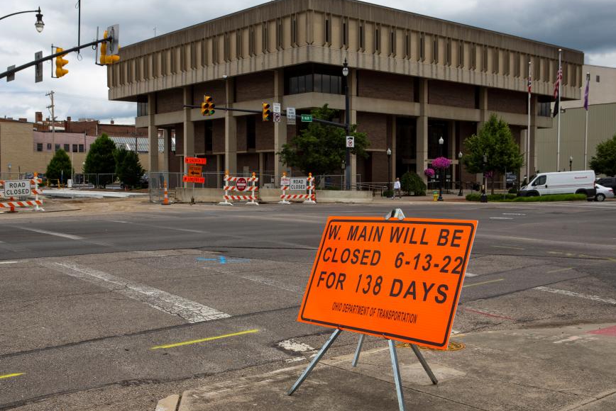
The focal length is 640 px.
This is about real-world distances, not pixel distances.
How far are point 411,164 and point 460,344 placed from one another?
63.9m

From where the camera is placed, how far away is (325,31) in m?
56.5

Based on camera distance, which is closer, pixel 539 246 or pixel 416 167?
pixel 539 246

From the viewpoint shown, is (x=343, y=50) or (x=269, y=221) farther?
(x=343, y=50)

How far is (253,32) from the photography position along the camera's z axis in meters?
60.6

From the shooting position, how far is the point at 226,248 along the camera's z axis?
14.2 meters

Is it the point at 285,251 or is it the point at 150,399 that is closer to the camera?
the point at 150,399

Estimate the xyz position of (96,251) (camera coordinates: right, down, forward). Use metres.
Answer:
(-4.44, 0.98, 13.26)

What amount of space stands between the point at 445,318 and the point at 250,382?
1.73 meters

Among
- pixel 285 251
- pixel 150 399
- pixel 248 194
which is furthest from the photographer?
pixel 248 194

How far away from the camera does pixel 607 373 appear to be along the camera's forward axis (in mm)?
5279

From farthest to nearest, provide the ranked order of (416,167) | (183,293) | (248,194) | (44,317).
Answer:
(416,167) → (248,194) → (183,293) → (44,317)

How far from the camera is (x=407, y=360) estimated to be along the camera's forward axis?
5.76m

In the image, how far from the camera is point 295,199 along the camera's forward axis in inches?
1678

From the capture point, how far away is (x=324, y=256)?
17.3 feet

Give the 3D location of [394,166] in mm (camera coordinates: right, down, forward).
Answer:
(9007, -4008, 66117)

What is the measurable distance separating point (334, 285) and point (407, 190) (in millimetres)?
54231

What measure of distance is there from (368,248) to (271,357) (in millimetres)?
1815

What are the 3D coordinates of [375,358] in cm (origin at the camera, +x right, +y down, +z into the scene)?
(61, 141, 582)

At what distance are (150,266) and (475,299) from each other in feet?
18.7

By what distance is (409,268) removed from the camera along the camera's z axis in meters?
4.69

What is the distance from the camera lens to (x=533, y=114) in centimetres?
7819

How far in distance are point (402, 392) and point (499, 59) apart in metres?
72.3
